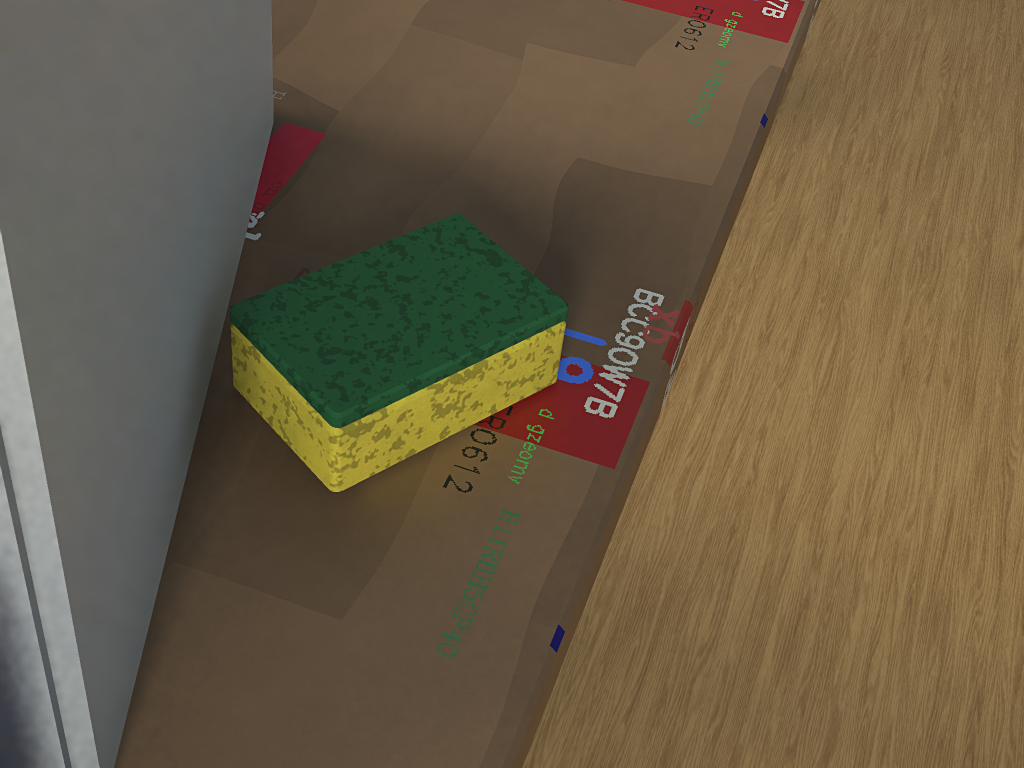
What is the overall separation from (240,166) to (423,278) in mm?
82

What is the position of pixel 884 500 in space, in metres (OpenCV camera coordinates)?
(0.450, 0.141, 1.723)

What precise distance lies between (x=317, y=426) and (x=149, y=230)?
89 millimetres

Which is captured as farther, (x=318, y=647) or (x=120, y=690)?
(x=318, y=647)

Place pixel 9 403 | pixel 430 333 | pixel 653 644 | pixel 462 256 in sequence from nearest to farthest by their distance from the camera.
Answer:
1. pixel 9 403
2. pixel 430 333
3. pixel 462 256
4. pixel 653 644

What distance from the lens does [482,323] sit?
0.428 m

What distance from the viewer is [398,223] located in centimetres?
51.4

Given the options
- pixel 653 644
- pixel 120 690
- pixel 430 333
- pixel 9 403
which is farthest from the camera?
pixel 653 644

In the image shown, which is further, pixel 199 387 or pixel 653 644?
pixel 653 644

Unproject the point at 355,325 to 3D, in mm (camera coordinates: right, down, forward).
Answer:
(-46, -17, 421)

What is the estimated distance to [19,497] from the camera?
0.266 metres

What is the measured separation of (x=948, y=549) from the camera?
5.496 feet

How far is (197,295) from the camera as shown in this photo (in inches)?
16.17

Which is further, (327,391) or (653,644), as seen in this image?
(653,644)

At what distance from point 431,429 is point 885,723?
1189mm

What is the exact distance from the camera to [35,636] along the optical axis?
11.41 inches

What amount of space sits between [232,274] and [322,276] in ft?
0.177

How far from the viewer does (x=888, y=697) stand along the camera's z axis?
151.3cm

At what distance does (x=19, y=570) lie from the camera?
27.5 cm

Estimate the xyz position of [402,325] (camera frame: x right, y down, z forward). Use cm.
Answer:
(-3.3, -1.7, 42.3)

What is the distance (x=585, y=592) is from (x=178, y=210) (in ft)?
0.522

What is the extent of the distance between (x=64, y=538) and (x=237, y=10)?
0.217 m

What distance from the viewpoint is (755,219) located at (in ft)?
6.940
